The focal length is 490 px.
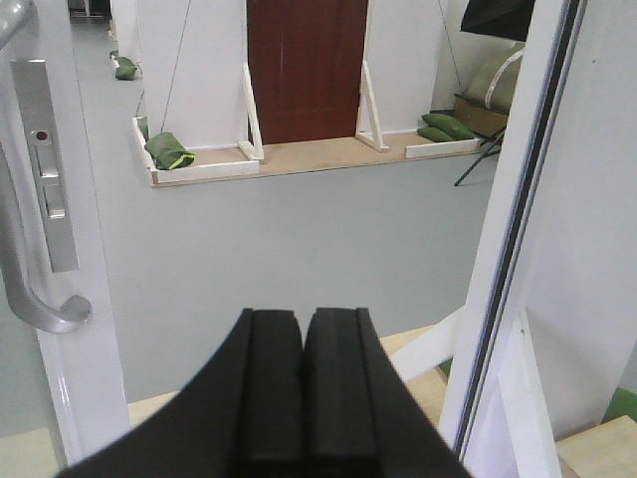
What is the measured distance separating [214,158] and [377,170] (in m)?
1.10

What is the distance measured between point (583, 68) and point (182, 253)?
72.78 inches

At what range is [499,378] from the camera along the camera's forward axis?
90.1 cm

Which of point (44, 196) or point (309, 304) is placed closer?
point (44, 196)

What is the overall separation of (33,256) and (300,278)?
161.0 centimetres

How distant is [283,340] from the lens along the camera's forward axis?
0.327 ft

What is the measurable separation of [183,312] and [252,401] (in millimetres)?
1851

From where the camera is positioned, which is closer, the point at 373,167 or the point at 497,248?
the point at 497,248

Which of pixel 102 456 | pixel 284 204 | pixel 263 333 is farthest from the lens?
pixel 284 204

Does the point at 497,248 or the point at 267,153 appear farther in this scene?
the point at 267,153

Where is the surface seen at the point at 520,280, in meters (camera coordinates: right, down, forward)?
(0.349, 0.100, 0.804)

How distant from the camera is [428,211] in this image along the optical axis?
2.73m

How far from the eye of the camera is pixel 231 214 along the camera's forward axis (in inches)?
102.37

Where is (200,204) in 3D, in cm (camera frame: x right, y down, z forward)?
(-57.7, -7.8, 269.9)

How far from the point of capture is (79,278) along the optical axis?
0.53 metres

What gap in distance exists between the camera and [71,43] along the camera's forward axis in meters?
0.45

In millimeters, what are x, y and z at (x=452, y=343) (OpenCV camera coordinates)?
(270, 228, 907)

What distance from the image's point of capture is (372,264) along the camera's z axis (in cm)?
220.0

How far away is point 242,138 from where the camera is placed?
356.5cm

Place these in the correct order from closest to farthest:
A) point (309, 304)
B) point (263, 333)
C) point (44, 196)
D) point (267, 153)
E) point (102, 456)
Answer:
point (102, 456)
point (263, 333)
point (44, 196)
point (309, 304)
point (267, 153)

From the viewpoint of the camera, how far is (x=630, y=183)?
2.797ft

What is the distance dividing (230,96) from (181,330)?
2.06m

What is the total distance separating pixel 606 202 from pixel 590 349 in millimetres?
357
